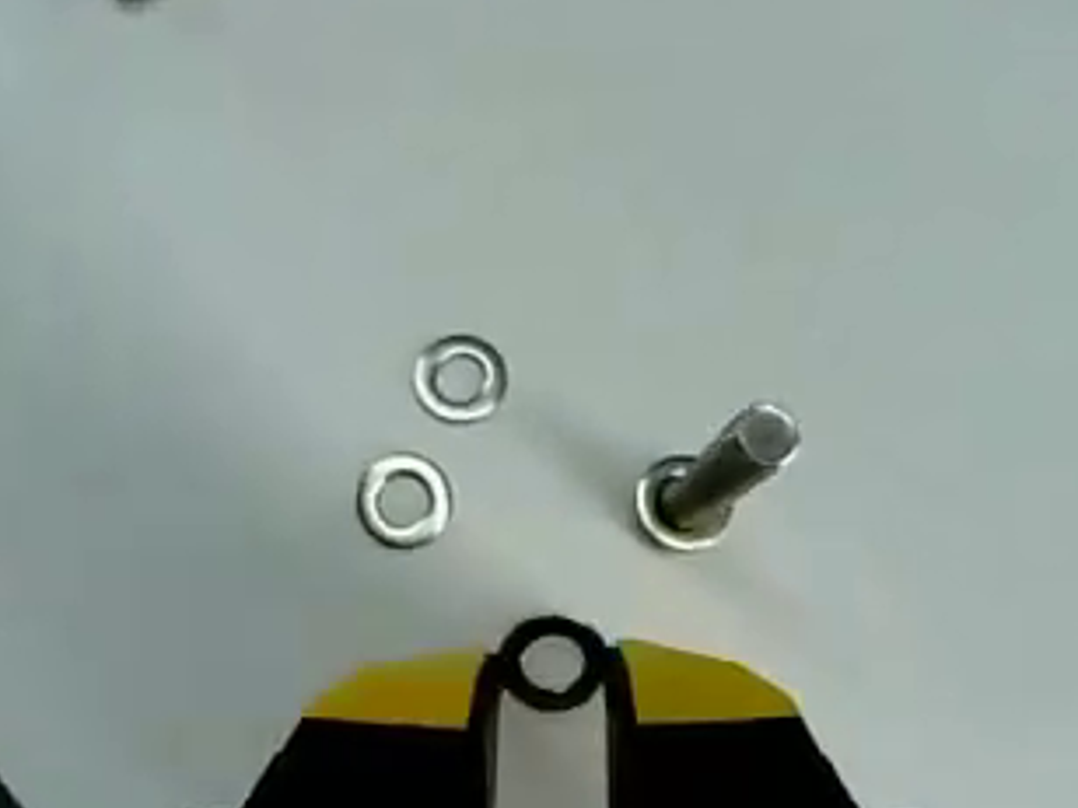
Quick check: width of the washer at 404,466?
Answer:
2 cm
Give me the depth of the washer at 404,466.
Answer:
15 cm
